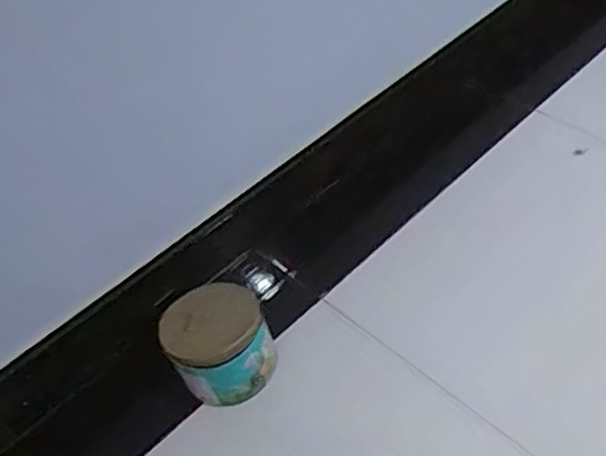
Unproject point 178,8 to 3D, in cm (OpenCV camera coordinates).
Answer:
(-11.4, -20.9, 66.9)

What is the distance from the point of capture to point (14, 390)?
3.071 feet

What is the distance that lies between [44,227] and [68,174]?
0.083 m

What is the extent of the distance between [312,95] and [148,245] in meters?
0.325

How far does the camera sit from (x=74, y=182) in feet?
2.539

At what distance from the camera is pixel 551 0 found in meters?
1.353

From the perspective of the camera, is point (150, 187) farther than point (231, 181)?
No

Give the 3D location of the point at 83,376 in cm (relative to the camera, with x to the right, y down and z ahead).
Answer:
(-30.7, 21.4, 100.0)

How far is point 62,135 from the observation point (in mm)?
694

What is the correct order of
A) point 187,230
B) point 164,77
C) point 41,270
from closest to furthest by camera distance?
point 164,77 → point 41,270 → point 187,230

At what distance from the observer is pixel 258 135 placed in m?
0.966

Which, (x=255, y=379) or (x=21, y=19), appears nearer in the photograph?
(x=21, y=19)

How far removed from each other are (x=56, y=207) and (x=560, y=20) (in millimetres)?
1105

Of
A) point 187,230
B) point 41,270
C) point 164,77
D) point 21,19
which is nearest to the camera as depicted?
point 21,19

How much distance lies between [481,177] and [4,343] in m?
0.776

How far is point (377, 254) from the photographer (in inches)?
42.52

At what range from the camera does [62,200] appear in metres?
0.782

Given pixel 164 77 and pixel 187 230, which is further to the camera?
pixel 187 230

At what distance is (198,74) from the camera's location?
2.572ft

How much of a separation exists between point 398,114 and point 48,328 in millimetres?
662

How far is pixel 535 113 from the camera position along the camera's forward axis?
48.82 inches

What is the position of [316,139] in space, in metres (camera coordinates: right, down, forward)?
(0.027, -0.143, 1.096)

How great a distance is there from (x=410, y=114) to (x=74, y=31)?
0.737m
